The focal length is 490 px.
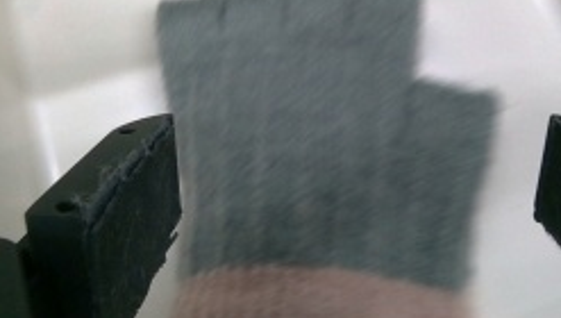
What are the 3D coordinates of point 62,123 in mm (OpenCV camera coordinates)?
(-82, -14, 191)

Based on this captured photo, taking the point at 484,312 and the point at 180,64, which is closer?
the point at 484,312

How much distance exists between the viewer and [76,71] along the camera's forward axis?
0.195m

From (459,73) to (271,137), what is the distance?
77 millimetres

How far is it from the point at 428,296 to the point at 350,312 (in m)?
0.027

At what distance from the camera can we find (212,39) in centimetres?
19.0

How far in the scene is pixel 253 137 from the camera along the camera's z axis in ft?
0.604

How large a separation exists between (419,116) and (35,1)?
161mm

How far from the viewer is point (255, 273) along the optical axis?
0.574ft

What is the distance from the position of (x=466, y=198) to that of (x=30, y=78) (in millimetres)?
171

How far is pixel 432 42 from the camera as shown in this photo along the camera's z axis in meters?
0.189

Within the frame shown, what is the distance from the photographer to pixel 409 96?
0.185 meters

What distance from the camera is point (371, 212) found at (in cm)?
17.8

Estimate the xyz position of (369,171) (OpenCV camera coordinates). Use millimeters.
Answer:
(33, 4, 180)

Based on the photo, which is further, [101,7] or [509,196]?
[101,7]

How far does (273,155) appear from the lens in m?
0.183

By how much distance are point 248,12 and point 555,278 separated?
0.485 ft

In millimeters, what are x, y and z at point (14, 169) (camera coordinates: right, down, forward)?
(-91, 3, 177)

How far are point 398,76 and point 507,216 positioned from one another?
6.5cm

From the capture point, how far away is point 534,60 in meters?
0.185

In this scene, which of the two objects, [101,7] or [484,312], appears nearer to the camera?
[484,312]
